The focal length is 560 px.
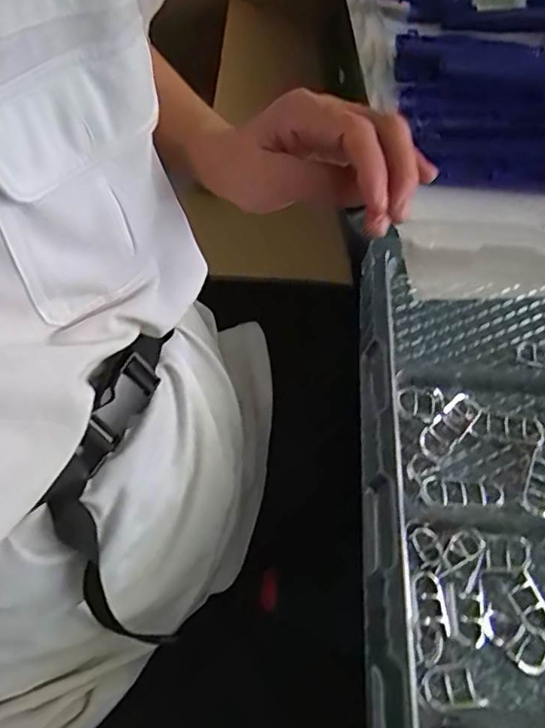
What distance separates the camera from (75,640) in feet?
1.171

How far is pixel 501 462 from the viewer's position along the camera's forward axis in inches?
15.07

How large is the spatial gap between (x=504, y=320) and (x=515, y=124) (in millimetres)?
288

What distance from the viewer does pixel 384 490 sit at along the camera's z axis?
0.346 metres

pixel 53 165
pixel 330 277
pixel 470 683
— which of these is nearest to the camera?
pixel 53 165

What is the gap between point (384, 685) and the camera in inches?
11.67

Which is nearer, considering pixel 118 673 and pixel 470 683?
pixel 470 683

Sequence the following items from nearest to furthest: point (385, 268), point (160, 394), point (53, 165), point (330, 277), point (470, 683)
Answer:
point (53, 165), point (470, 683), point (160, 394), point (385, 268), point (330, 277)

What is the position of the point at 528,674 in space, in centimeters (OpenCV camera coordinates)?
(14.1, 17.1, 30.7)

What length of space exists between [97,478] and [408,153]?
0.854 ft

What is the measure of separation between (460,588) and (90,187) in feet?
1.003

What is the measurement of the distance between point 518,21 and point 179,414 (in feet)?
2.362

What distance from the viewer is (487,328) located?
44.1cm

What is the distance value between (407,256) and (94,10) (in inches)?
11.55

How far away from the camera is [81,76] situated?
0.271 metres

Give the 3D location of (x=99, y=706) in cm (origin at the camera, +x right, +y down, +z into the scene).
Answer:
(-11.9, 23.7, 39.6)

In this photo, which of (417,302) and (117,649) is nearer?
(117,649)

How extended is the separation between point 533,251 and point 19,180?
399 mm

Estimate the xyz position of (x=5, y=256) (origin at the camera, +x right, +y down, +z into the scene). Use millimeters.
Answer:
(-128, -52, 277)

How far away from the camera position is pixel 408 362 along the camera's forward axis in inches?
16.67

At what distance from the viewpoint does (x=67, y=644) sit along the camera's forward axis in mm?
356

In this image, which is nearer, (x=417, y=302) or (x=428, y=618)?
(x=428, y=618)

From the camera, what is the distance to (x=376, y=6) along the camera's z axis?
0.688 meters
